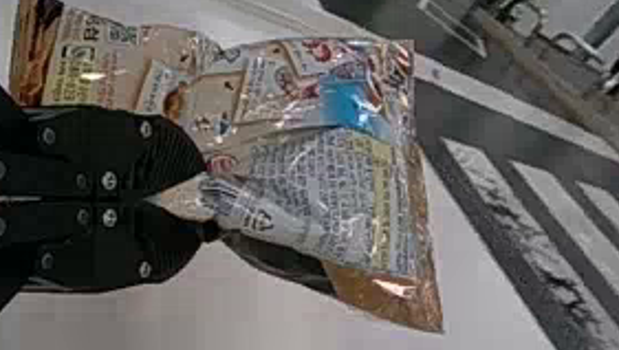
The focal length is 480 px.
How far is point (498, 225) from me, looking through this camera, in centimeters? ~244.8 centimeters
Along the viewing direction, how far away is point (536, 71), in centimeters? ~695.2 centimeters
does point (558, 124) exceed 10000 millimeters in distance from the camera no
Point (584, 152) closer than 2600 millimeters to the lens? no
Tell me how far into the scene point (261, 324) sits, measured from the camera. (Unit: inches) ~12.7 inches
